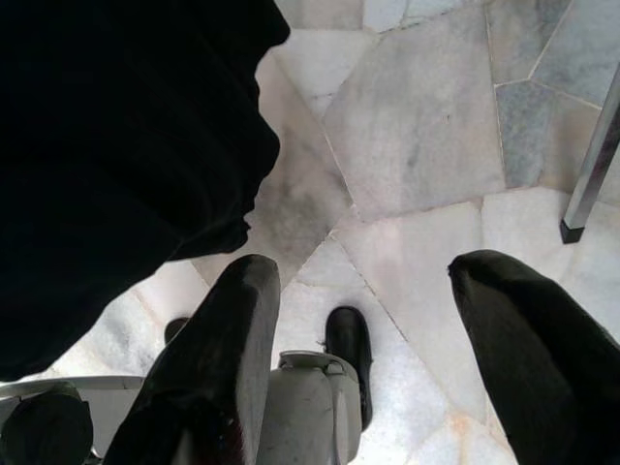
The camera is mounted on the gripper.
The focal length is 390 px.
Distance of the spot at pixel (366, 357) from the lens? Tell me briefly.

The estimated depth of the spot at pixel (366, 357) from the camera is 62.9 centimetres.

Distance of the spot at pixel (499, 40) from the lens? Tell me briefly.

The estimated depth of the spot at pixel (499, 40) from the camera is 62.4 centimetres.

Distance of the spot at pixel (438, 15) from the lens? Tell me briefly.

The estimated depth of the spot at pixel (438, 15) from the camera is 64.2 centimetres.

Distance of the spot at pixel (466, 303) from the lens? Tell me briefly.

The estimated depth of the spot at pixel (466, 303) from the camera is 9.4 centimetres.

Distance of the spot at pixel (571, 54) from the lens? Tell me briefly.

The estimated depth of the spot at pixel (571, 54) from the camera is 60.4 centimetres.

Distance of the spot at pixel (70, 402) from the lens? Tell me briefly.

The estimated depth of the spot at pixel (70, 402) from the camera is 34.4 centimetres.

